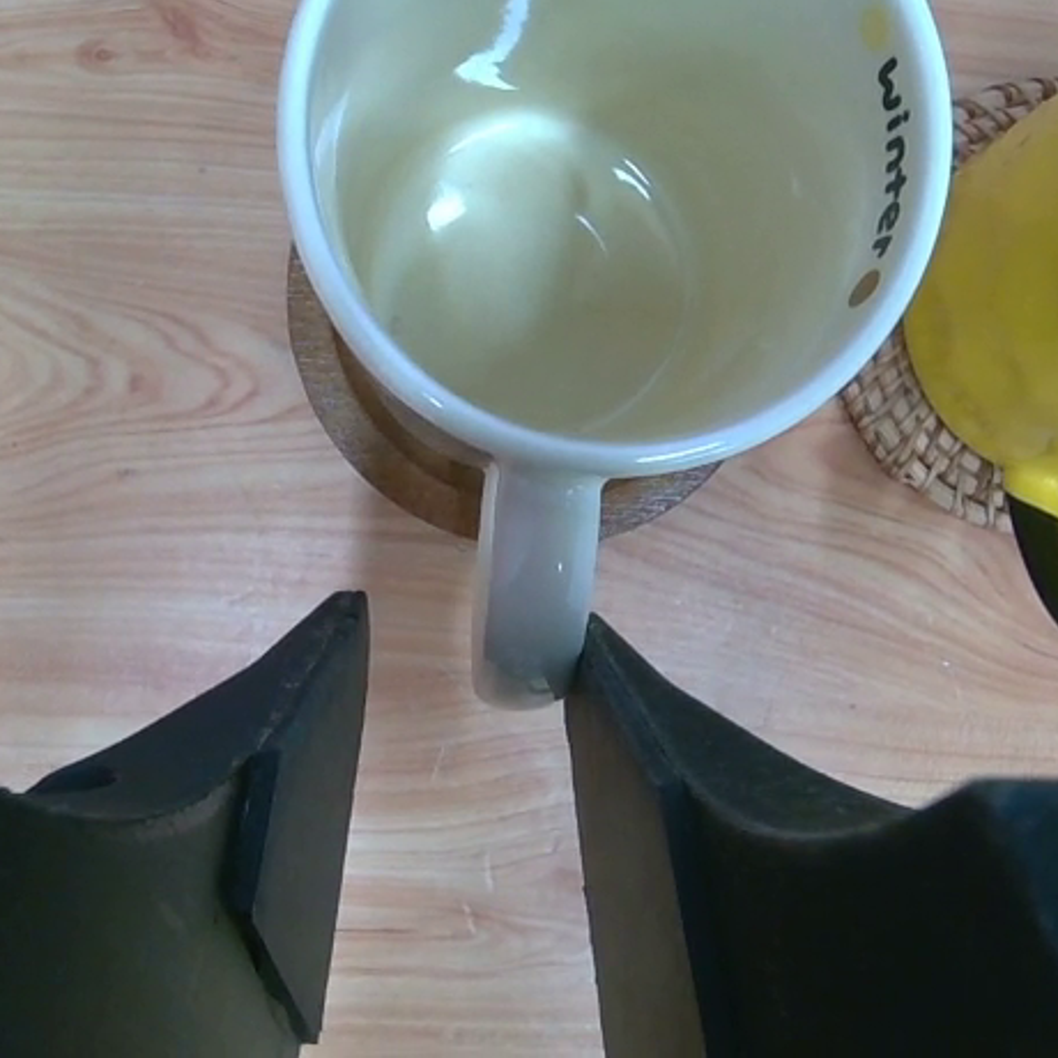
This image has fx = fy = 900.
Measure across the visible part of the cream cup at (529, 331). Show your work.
Actual size ≈ 6.5 cm
Endpoints: (334, 331), (888, 331)
Apparent size = 888 - 334 = 554 px
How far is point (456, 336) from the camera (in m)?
0.191
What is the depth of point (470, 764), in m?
0.210
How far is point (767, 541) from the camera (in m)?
0.212
